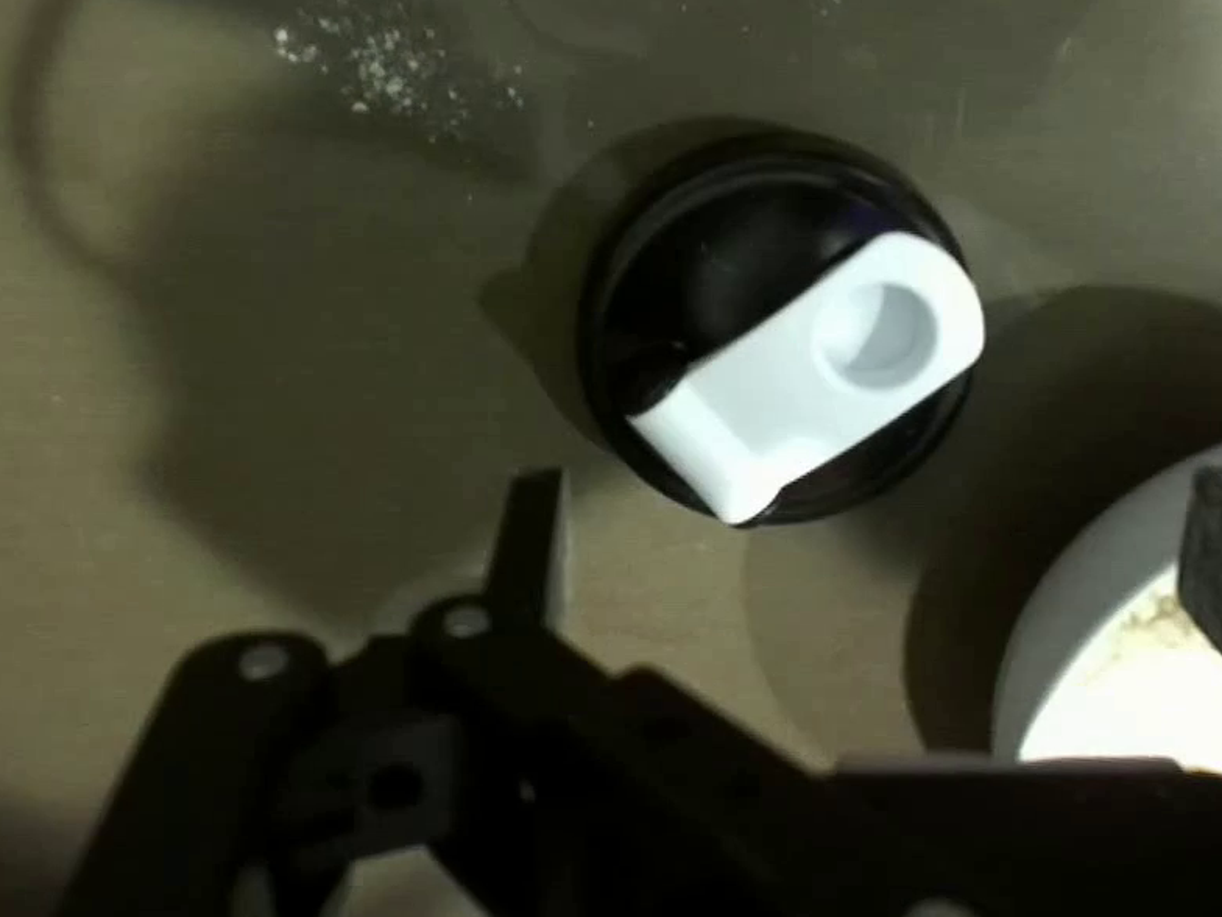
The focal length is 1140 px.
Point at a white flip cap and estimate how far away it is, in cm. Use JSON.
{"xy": [873, 339], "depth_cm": 26.2}
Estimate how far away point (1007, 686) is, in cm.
27.1
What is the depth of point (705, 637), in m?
0.32
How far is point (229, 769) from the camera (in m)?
0.09
